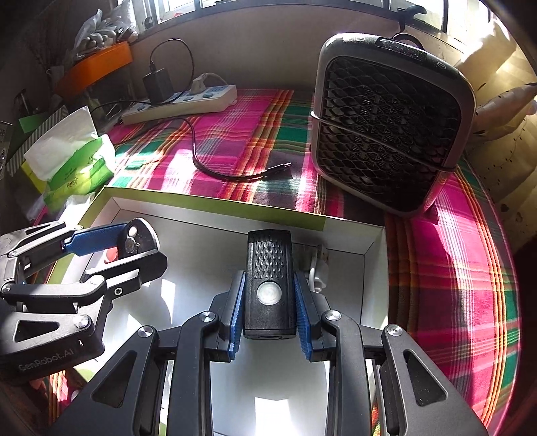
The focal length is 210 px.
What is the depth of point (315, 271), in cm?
12.7
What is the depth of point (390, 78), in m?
0.081
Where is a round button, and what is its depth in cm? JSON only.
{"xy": [269, 292], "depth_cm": 10.4}
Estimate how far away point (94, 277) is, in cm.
7.2
